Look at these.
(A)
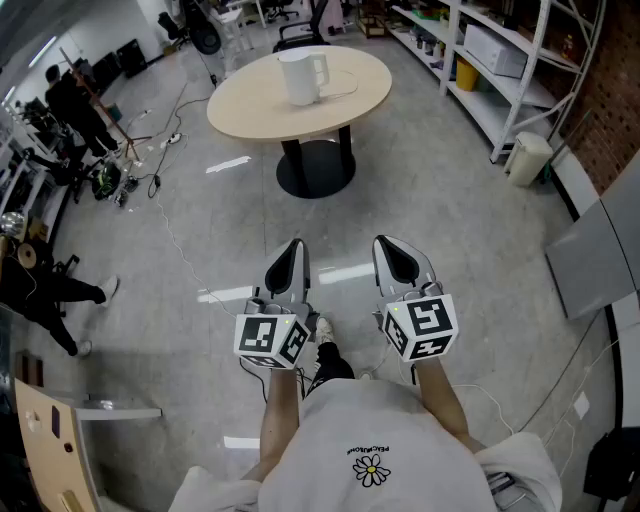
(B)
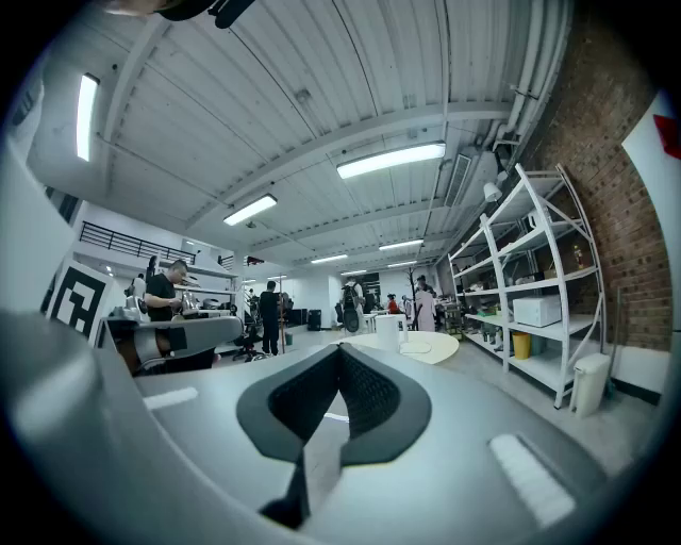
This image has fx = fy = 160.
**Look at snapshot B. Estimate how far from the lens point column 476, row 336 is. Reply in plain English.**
The z-distance from the camera to point column 476, row 336 is 2.34 m.

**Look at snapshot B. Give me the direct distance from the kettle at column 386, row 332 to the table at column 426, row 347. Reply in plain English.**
Going straight from the kettle at column 386, row 332 to the table at column 426, row 347 covers 0.32 m.

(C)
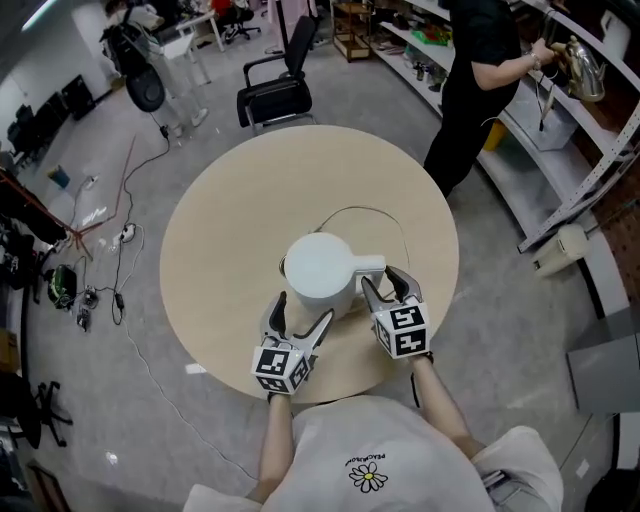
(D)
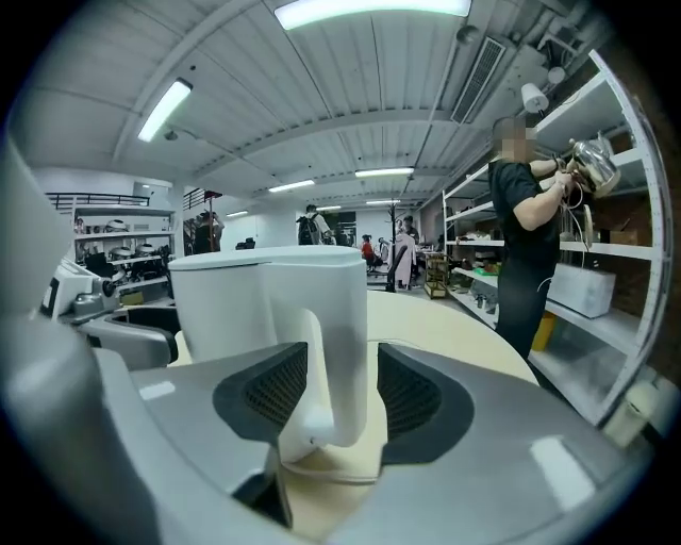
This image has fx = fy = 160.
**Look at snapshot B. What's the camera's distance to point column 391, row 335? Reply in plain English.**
From the lens, point column 391, row 335 is about 0.88 m away.

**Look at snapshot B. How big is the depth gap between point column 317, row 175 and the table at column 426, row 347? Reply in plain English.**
Point column 317, row 175 is farther from the camera than the table at column 426, row 347 by 1.24 m.

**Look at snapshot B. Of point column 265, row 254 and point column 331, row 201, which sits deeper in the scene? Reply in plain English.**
Comparing point column 265, row 254 with point column 331, row 201, the object at greater depth is point column 265, row 254.

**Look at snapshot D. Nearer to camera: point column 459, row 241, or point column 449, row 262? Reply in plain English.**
Between point column 459, row 241 and point column 449, row 262, the lens is nearest to point column 459, row 241.

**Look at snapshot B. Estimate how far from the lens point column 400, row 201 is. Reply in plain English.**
From where the picture was taken, point column 400, row 201 is about 2.90 m away.

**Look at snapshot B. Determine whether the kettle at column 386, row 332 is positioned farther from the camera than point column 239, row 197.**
no

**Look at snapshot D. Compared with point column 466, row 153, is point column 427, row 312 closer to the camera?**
yes

